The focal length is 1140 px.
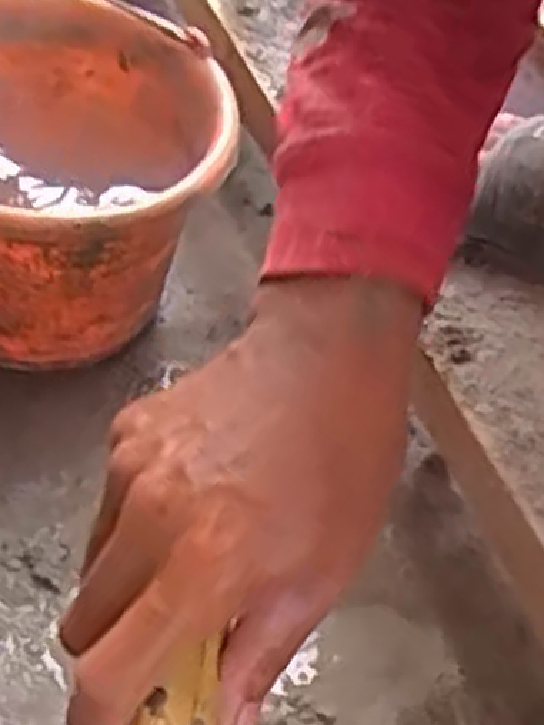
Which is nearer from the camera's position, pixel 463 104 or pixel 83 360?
pixel 463 104

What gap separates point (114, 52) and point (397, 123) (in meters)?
0.43

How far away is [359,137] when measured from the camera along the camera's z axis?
1.261ft

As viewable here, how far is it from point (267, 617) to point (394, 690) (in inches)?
10.76

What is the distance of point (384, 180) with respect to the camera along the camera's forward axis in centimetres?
38.8

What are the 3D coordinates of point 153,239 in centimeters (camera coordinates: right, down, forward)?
(-6.8, -7.0, 66.0)

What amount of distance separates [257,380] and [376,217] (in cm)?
6.9

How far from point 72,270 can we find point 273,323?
0.961 ft

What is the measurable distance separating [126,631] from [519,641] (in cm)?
36.3

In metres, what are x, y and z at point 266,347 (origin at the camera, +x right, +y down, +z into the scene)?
(-0.002, -0.004, 0.375)

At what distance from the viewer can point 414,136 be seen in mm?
394

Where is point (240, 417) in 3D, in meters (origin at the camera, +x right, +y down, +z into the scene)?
(-0.010, 0.018, 0.357)

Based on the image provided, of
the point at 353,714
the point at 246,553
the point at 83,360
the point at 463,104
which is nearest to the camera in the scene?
the point at 246,553

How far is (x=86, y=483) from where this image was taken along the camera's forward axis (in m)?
0.67

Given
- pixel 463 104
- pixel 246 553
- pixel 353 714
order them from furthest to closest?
pixel 353 714, pixel 463 104, pixel 246 553

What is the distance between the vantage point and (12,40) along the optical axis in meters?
0.77

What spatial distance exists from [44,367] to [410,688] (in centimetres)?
31.2

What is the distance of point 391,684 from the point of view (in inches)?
23.82

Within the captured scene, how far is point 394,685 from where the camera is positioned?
0.60m

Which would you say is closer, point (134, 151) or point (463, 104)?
point (463, 104)

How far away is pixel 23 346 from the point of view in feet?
2.29

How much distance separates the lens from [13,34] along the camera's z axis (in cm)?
76.7
